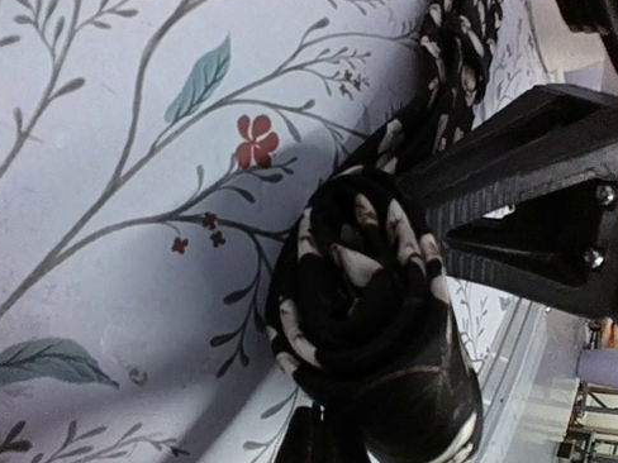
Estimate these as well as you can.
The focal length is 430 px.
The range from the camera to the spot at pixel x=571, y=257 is 0.121m.
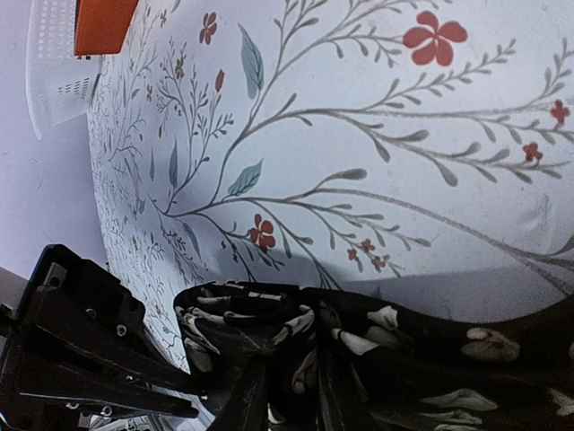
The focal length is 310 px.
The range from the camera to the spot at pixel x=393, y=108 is 0.067m.
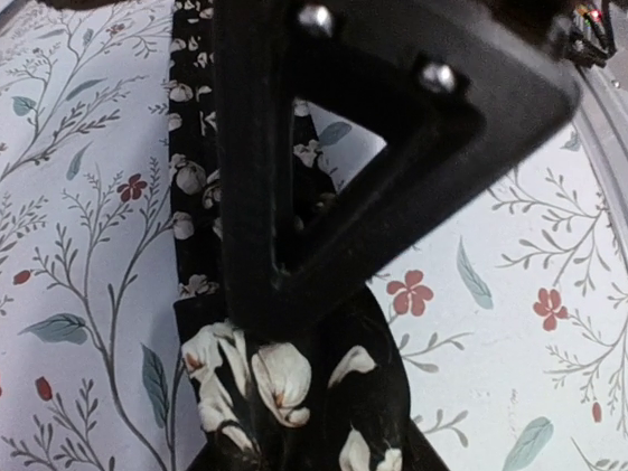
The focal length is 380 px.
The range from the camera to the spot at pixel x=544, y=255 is 0.149m.
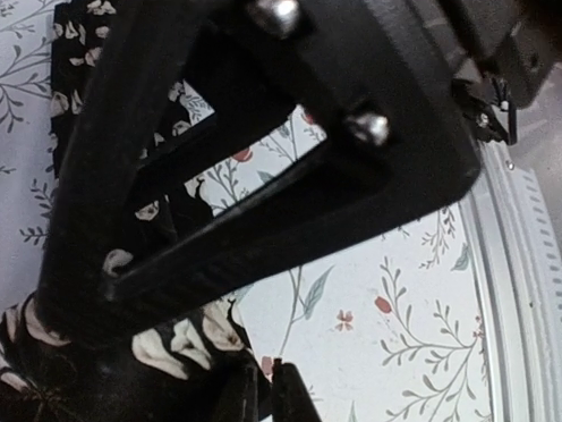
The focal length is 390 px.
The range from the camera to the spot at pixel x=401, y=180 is 0.057m.
